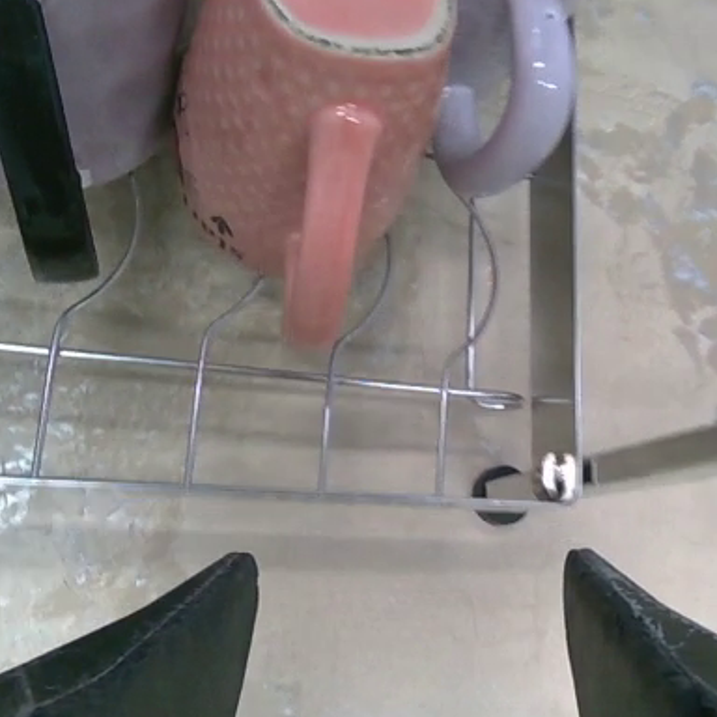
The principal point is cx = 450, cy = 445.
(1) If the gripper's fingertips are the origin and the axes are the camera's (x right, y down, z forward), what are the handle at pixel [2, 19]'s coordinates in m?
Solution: (-0.073, -0.102, -0.018)
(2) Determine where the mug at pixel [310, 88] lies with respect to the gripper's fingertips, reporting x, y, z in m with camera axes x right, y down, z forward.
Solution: (-0.020, -0.097, -0.002)
